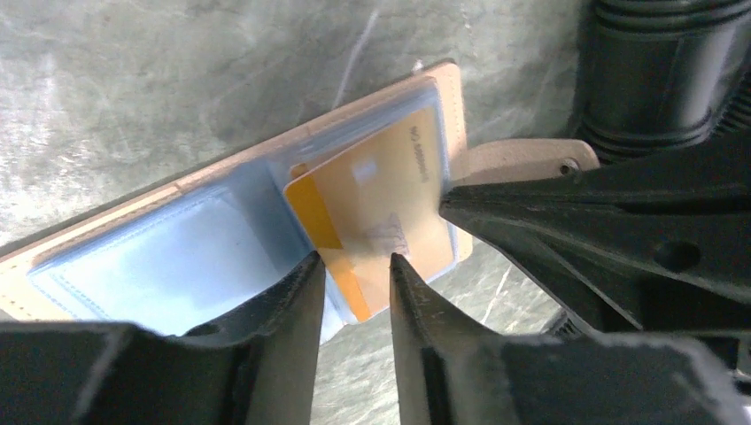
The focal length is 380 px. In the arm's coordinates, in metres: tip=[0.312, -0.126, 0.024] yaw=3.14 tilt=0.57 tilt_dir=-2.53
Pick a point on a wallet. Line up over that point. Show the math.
Wallet: pixel (332, 189)
Where the gripper would land: (354, 254)
Error right in the picture ≈ -0.007 m
Error up in the picture ≈ 0.030 m
Picture right, in the arm's axes = (cos(yaw), sin(yaw)) = (cos(3.14), sin(3.14)) = (-1.000, 0.002)
Picture up, in the arm's axes = (-sin(yaw), cos(yaw)) = (-0.002, -1.000)
Move = error right × picture right + error up × picture up = -0.007 × (-1.000, 0.002) + 0.030 × (-0.002, -1.000) = (0.007, -0.030) m
Target = tip + move = (0.312, -0.126) + (0.007, -0.030) = (0.319, -0.156) m
Length of the move = √(0.007² + (-0.030)²) = 0.031 m
Lined up before moving (within 0.02 m)? 0.031 ≥ 0.02, so no
